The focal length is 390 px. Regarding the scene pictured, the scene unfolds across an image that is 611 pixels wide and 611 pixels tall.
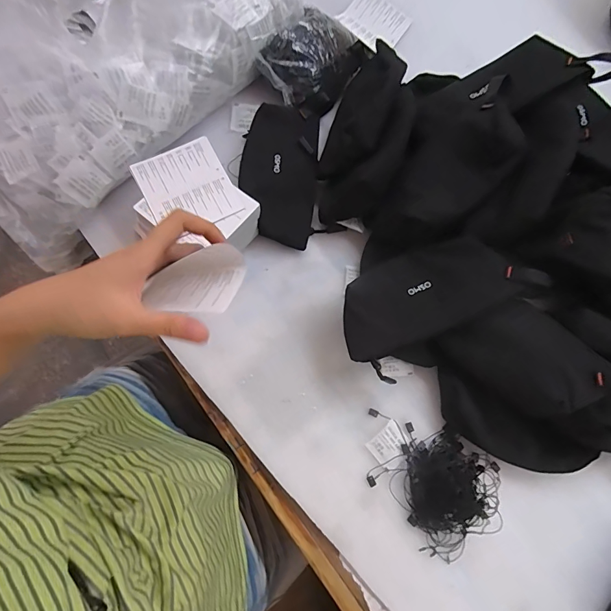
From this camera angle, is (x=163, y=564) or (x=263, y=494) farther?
(x=263, y=494)

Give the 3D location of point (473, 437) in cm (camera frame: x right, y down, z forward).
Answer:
(18.1, 14.3, 42.0)

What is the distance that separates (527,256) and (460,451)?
22.1cm

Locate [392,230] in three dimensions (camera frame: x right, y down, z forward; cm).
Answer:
(9.9, -8.6, 44.6)

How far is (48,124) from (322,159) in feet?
1.001

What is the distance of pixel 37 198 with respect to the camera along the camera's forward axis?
1.405 feet

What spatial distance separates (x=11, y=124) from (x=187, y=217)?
0.933 ft

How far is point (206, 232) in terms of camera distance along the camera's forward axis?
0.299m

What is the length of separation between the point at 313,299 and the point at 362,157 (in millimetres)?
176

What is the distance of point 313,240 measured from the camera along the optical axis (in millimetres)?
490

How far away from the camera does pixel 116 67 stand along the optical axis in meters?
0.429

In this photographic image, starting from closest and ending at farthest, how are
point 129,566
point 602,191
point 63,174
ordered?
point 129,566
point 602,191
point 63,174

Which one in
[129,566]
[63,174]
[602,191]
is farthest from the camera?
[63,174]

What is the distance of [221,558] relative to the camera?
0.389 meters

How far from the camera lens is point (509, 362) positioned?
1.296 feet

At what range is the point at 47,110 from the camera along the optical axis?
1.373 feet

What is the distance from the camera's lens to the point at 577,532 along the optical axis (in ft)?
1.354

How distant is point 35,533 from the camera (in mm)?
247

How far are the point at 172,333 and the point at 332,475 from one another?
9.80 inches

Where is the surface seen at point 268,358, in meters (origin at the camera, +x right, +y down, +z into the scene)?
(-0.042, 0.060, 0.442)

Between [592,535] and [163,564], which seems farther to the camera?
[592,535]

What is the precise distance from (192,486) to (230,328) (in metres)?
0.164

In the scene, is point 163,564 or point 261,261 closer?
point 163,564
